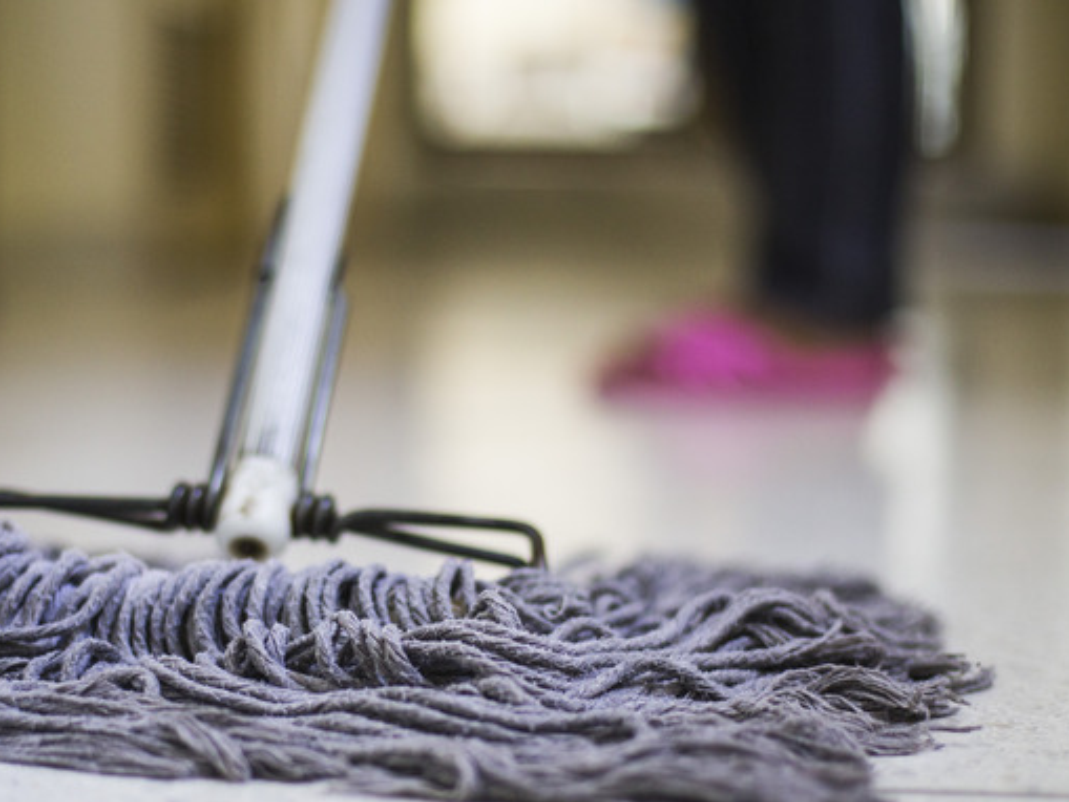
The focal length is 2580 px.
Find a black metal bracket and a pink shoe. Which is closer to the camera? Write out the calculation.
Black metal bracket: at (305, 521), depth ≈ 105.3 cm
Pink shoe: at (742, 366), depth ≈ 197.8 cm
Compare the depths: 105.3 < 197.8
Closer: black metal bracket
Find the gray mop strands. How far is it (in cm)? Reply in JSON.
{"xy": [351, 677], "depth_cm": 93.8}
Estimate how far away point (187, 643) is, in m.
0.970
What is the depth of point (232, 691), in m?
0.923
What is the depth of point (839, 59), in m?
1.954
